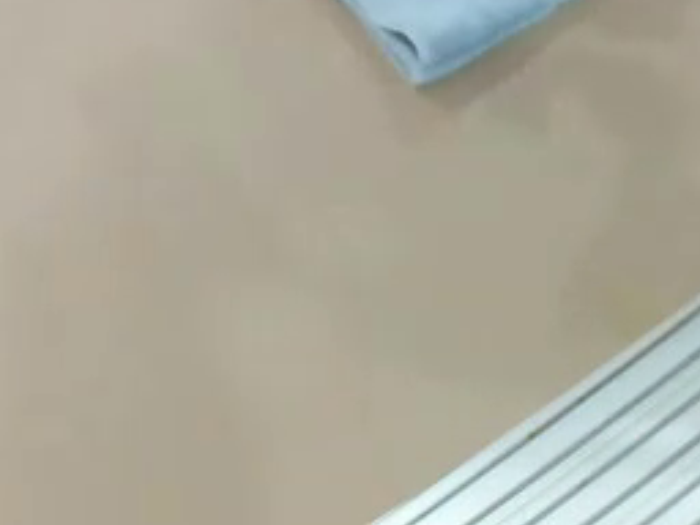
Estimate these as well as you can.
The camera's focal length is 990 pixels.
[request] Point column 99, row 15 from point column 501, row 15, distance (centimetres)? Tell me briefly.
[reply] Best guess: 31.7 cm.
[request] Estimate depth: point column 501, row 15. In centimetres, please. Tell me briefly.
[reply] Close to 76.6 cm.
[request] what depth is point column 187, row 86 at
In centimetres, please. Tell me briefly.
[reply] Estimated at 75.1 cm.
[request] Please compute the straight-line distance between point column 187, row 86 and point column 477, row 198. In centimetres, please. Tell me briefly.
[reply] roughly 23.5 cm
